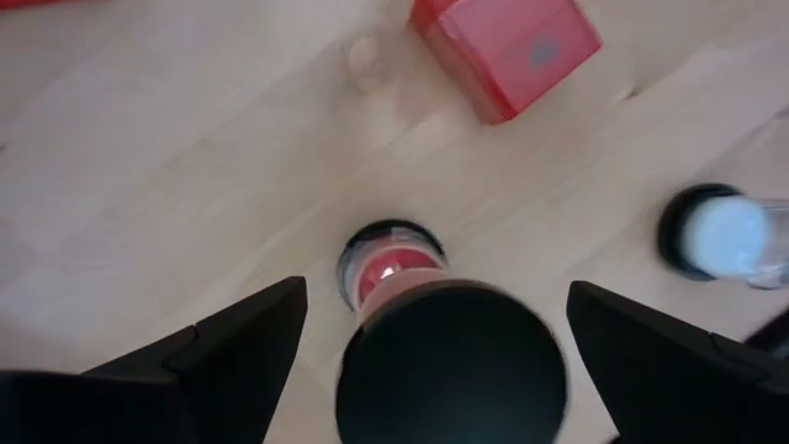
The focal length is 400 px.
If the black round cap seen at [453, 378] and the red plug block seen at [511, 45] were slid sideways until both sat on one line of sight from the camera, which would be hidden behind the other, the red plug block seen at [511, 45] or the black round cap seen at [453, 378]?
the red plug block
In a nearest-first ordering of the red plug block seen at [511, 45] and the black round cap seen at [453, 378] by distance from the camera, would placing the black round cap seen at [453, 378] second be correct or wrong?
wrong
